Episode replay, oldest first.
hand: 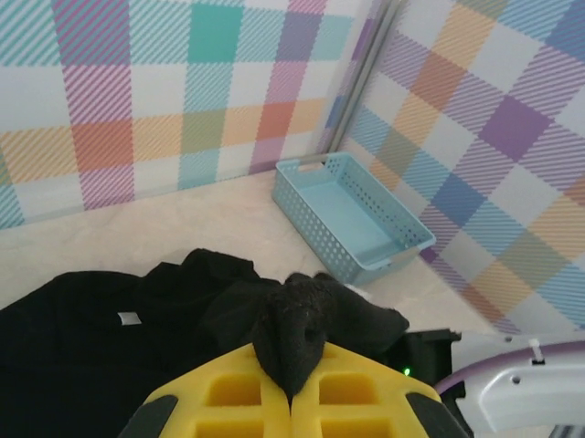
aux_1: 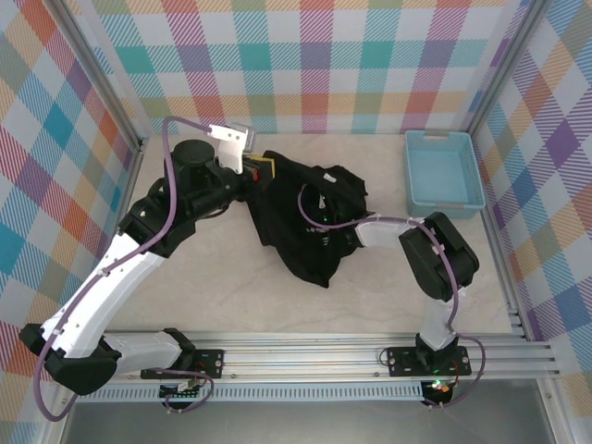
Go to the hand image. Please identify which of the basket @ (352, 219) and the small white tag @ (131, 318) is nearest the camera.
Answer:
The small white tag is in front.
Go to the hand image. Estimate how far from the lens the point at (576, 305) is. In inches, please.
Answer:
About 24.8 inches from the camera.
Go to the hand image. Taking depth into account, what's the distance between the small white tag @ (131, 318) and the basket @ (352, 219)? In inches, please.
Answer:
It's about 19.4 inches.
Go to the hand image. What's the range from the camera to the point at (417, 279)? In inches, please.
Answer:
Approximately 28.5 inches.
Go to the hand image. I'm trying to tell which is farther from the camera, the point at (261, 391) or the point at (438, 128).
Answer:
The point at (438, 128) is further away.
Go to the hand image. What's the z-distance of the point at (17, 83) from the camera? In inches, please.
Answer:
17.4 inches from the camera.
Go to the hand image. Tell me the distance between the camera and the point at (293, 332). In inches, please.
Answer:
Looks like 2.8 inches.
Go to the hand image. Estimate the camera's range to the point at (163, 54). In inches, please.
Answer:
I'd estimate 20.8 inches.
